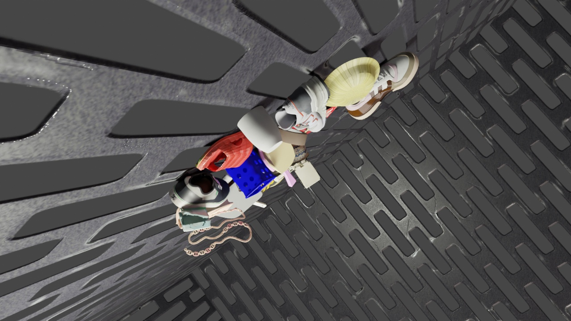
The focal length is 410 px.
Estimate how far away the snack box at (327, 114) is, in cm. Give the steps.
Edge pixels: (302, 133), (335, 106)
True size across the view ≈ 13.5 cm
Size in pixels = √((335 - 302)² + (133 - 106)²) = 43 px
Distance = focal length · true size / size in pixels = 410 · 13.5 / 43 = 128.7 cm
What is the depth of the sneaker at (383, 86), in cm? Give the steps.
Edge pixels: (348, 112), (416, 56)
True size across the view ≈ 30.1 cm
Size in pixels = √((416 - 348)² + (112 - 56)²) = 88 px
Distance = focal length · true size / size in pixels = 410 · 30.1 / 88 = 140.2 cm
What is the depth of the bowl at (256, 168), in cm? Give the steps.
Edge pixels: (239, 188), (267, 166)
True size across the view ≈ 10.8 cm
Size in pixels = √((267 - 239)² + (188 - 166)²) = 36 px
Distance = focal length · true size / size in pixels = 410 · 10.8 / 36 = 123.0 cm
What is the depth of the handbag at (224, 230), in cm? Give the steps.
Edge pixels: (183, 249), (252, 231)
True size across the view ≈ 20.9 cm
Size in pixels = √((252 - 183)² + (249 - 231)²) = 71 px
Distance = focal length · true size / size in pixels = 410 · 20.9 / 71 = 120.7 cm
